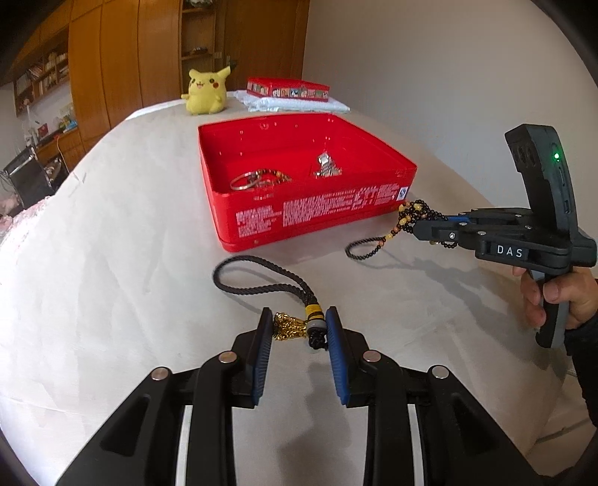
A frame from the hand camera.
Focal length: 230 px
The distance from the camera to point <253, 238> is 22 cm.
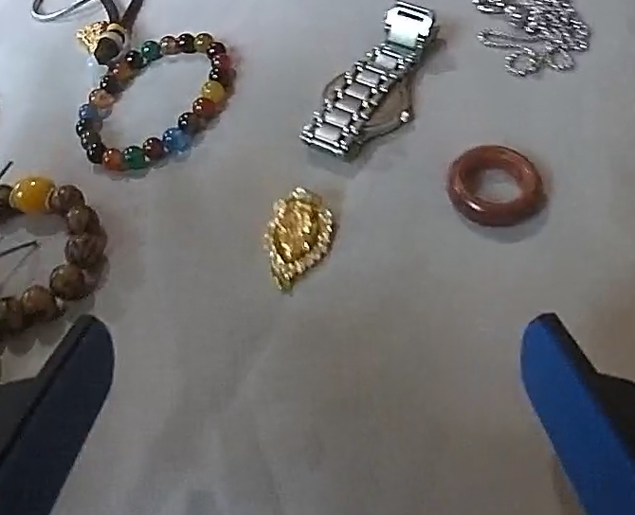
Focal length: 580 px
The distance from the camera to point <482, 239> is 17 cm.
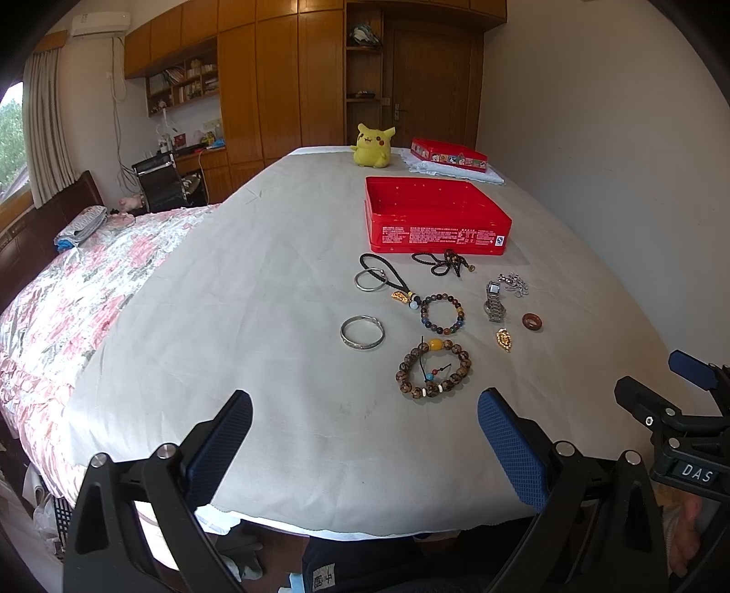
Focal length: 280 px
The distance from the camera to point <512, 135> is 168 cm.
